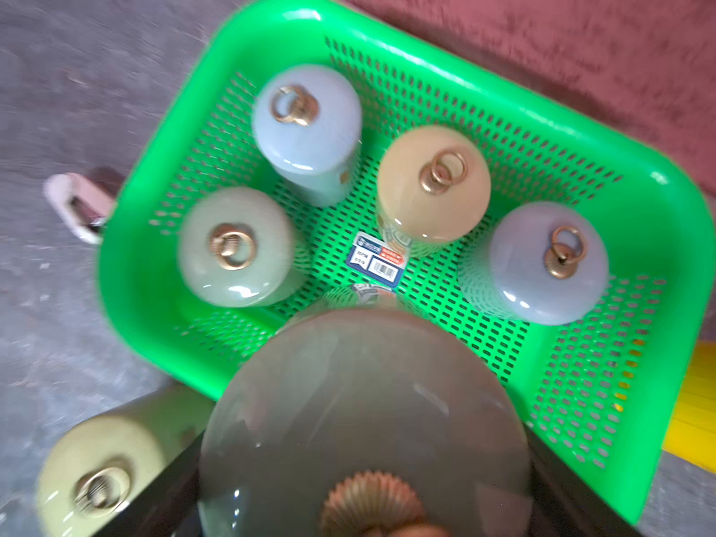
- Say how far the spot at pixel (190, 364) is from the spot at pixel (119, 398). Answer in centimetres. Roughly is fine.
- ~16 cm.
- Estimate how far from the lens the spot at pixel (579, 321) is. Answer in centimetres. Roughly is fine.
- ~26 cm.
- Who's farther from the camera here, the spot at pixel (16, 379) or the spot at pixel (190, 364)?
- The spot at pixel (16, 379).
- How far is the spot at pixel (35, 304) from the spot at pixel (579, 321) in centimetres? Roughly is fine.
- ~51 cm.
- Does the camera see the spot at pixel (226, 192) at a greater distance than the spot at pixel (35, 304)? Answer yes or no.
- No.
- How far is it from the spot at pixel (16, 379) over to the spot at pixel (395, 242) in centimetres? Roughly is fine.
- ~37 cm.
